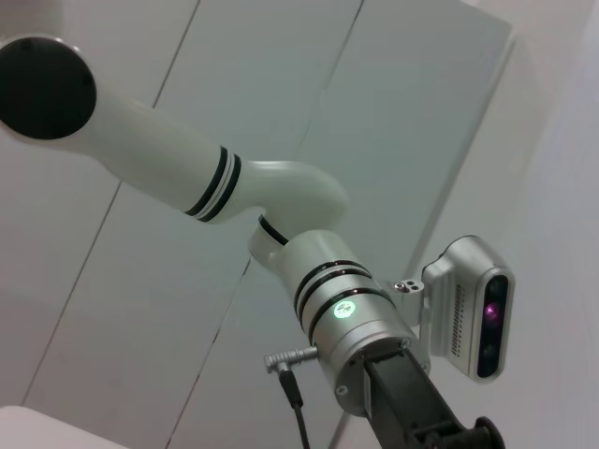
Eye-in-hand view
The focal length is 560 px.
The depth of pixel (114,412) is 101.2 centimetres.
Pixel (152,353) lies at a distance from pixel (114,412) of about 12.6 centimetres.
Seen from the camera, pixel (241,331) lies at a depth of 102.1 centimetres.
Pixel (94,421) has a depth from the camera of 100.9 centimetres.
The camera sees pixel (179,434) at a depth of 103.3 centimetres.
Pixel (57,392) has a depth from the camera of 99.4 centimetres.
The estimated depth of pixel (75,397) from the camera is 99.9 centimetres.
